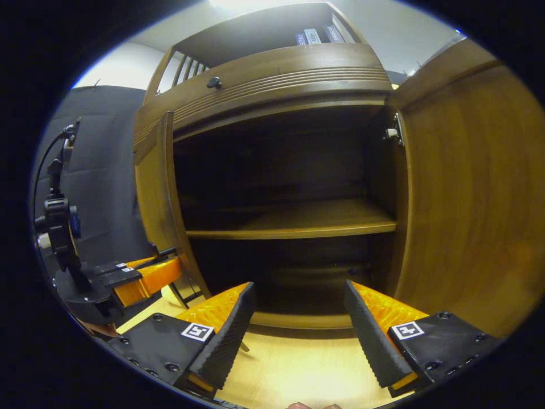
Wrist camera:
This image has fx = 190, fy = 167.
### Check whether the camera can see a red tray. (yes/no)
No

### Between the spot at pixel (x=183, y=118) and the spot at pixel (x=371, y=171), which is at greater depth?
Between the spot at pixel (x=371, y=171) and the spot at pixel (x=183, y=118), the one that lies farther from the camera is the spot at pixel (x=371, y=171).

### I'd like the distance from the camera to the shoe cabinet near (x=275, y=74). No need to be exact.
The shoe cabinet near (x=275, y=74) is at a depth of 22 cm.

